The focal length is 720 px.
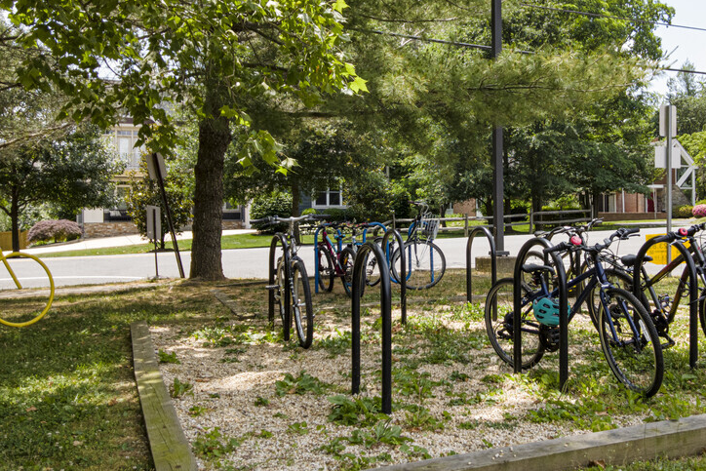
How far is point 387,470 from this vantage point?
332 cm

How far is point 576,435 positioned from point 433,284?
25.2 ft

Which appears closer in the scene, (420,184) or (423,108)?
(423,108)

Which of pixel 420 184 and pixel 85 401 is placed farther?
pixel 420 184

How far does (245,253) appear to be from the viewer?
22.6 m

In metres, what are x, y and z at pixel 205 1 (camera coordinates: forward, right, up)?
(6.45, -1.29, 2.07)

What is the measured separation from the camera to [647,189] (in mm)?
31623

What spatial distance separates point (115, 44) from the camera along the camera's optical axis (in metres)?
5.83

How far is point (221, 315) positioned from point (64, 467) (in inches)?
192

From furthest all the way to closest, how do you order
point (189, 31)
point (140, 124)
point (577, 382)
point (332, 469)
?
1. point (140, 124)
2. point (189, 31)
3. point (577, 382)
4. point (332, 469)

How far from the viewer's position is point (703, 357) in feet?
17.9

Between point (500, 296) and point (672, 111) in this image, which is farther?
point (672, 111)

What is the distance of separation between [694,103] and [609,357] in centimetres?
6981

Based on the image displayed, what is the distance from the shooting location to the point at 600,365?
17.5ft

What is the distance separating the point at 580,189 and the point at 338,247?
77.7ft

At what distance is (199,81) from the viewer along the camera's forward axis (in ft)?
29.9

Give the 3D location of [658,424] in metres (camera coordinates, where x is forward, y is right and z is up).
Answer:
(3.69, 1.62, -1.00)

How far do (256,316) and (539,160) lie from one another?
961 inches

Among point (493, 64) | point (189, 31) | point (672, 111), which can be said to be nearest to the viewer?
point (189, 31)

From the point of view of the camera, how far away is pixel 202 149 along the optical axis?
12.7 metres

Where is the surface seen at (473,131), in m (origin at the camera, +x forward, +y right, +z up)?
(10.21, 1.74, 1.51)

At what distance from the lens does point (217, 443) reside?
158 inches

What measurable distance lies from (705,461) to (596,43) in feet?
96.2
